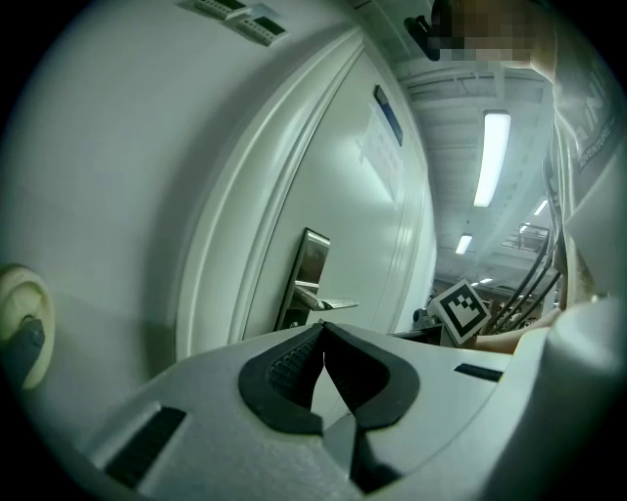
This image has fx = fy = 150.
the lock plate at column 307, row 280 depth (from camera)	285 mm
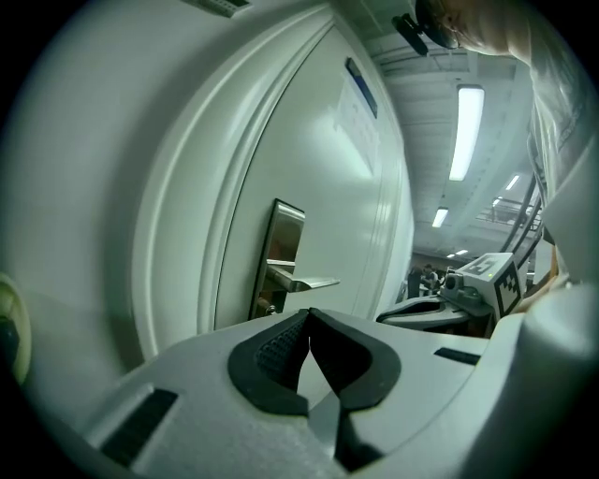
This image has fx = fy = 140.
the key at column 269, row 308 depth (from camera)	239 mm
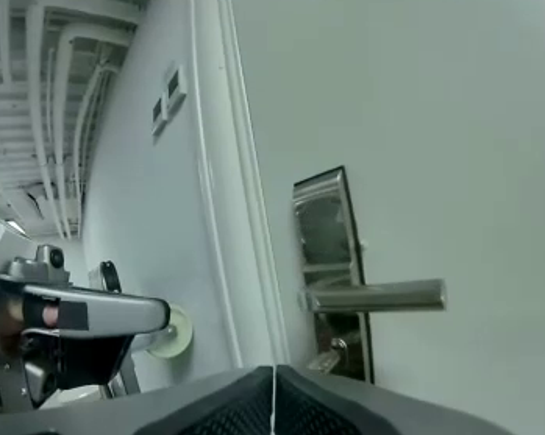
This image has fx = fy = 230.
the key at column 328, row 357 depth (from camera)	214 mm
